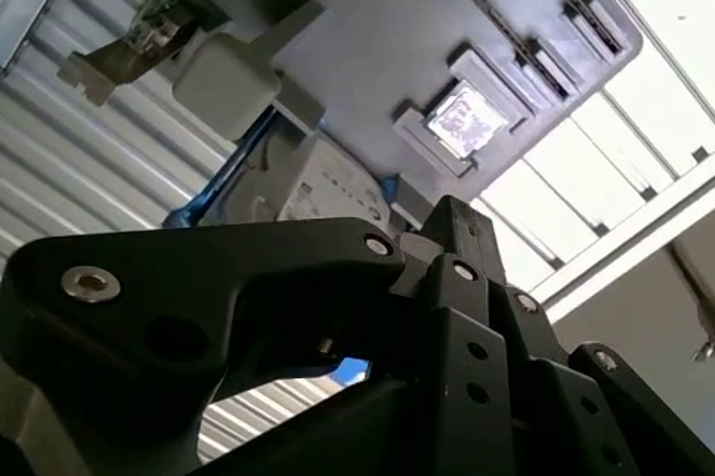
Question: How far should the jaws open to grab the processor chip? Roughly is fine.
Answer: ~37 mm

